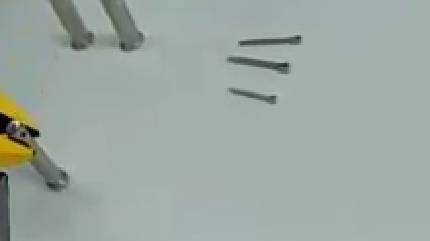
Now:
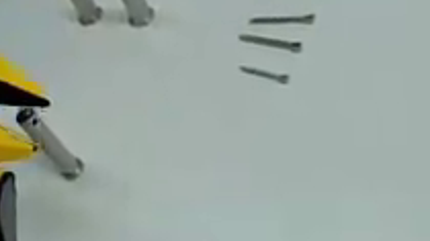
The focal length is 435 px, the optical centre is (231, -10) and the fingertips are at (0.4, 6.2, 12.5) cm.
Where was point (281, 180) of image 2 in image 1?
[270, 198]
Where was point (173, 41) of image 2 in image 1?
[162, 64]
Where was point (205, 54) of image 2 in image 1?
[194, 76]
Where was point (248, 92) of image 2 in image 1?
[237, 113]
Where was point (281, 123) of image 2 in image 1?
[270, 143]
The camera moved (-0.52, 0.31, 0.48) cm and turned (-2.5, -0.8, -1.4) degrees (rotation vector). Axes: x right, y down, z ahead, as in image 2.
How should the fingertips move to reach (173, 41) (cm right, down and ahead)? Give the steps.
Match in image 1: (162, 64)
Lens distortion: small
With the camera's turn undone = (162, 64) rotated by (2.5, 0.8, 1.4) degrees = (167, 43)
Parallax in x = 167 - 173 = -6 px, too small to triangulate
Estimated depth ≈ 36.1 cm
Right of the camera ≈ -4.9 cm
Down from the camera ≈ 4.4 cm
From the fingertips = (right, down, depth) - fingertips = (-4.9, 4.4, 36.1) - (0.4, 6.2, 12.5) = (-5.3, -1.8, 23.6) cm
Between the fingers? no
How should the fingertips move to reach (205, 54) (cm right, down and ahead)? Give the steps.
Match in image 1: (194, 76)
Lens distortion: small
With the camera's turn undone = (194, 76) rotated by (2.5, 0.8, 1.4) degrees = (199, 56)
Parallax in x = 199 - 205 = -6 px, too small to triangulate
Estimated depth ≈ 34.0 cm
Right of the camera = (x - centre x) * depth / focal length = (205 - 231) * 34.0 / 435 = -2.0 cm
Down from the camera = (y - centre y) * depth / focal length = (54 - (-10)) * 34.0 / 435 = 5.0 cm
From the fingertips = (right, down, depth) - fingertips = (-2.0, 5.0, 34.0) - (0.4, 6.2, 12.5) = (-2.4, -1.2, 21.5) cm
Between the fingers? no
